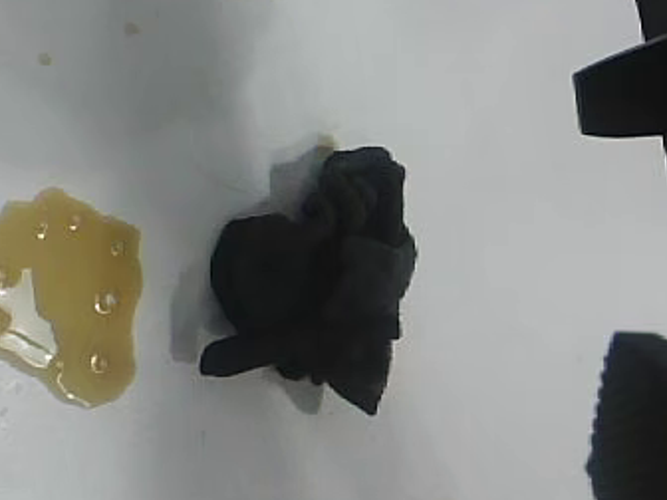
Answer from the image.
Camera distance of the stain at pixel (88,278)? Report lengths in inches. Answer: 12.7
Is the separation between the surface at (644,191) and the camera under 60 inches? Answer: yes
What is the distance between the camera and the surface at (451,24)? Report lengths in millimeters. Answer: 501
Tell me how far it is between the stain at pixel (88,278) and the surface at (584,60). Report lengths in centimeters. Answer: 38.7
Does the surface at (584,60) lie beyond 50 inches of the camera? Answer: no
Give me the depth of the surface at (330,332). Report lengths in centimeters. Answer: 36.8
